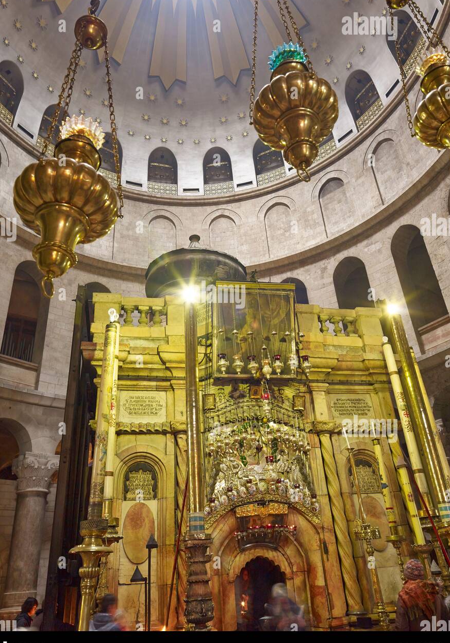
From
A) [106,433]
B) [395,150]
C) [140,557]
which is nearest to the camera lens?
[106,433]

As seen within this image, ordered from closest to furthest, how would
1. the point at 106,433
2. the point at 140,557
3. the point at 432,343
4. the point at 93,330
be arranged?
the point at 106,433 < the point at 140,557 < the point at 93,330 < the point at 432,343

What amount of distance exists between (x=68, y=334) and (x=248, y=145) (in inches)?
509

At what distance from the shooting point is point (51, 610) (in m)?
5.51

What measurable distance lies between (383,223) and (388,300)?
3.04m

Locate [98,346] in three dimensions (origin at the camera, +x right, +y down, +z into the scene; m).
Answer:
(-2.14, 0.41, 7.63)

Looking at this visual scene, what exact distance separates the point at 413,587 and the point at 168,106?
76.2 ft

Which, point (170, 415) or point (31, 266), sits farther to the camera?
point (31, 266)

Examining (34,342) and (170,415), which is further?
(34,342)

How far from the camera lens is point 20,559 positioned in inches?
473

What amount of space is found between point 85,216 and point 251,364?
421cm

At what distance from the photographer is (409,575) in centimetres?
422

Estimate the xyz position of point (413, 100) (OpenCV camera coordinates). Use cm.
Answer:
(649, -760, 1562)

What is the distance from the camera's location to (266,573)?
25.6 feet

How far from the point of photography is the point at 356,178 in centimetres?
1814

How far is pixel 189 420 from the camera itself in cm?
525

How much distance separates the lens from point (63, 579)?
22.0 ft

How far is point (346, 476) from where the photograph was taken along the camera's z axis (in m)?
7.74

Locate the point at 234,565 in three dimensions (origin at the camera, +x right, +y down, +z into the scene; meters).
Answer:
(0.15, 3.70, 6.90)

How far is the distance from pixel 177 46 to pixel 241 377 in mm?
20663

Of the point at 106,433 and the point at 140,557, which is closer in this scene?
the point at 106,433

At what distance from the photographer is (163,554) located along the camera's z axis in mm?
6717

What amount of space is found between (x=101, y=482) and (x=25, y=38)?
19.5 metres
